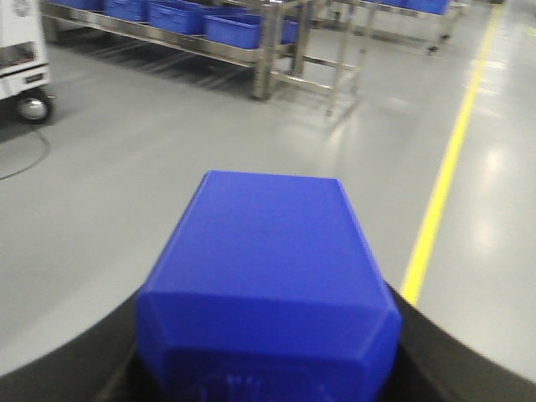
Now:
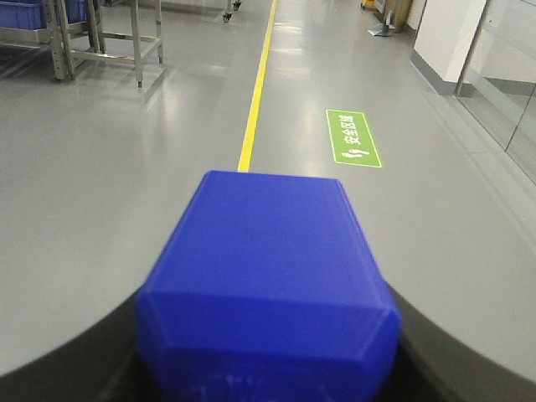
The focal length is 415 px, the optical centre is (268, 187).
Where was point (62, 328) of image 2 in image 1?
hidden
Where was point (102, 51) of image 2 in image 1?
[299, 74]
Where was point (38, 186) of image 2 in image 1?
hidden
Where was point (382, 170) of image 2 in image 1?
out of view
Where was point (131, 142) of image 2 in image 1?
[309, 175]
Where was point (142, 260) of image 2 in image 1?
hidden
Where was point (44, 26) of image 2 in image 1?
[257, 46]
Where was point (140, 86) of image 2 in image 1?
[328, 115]
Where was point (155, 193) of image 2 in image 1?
hidden
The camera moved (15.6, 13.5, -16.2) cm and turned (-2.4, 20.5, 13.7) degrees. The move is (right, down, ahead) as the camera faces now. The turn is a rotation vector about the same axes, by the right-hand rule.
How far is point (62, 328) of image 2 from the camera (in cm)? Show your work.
Match in image 1: hidden, so can't triangulate
Estimated depth ~ 124.6 cm
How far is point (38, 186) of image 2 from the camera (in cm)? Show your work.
Match in image 1: hidden, so can't triangulate
Estimated depth ~ 181.8 cm
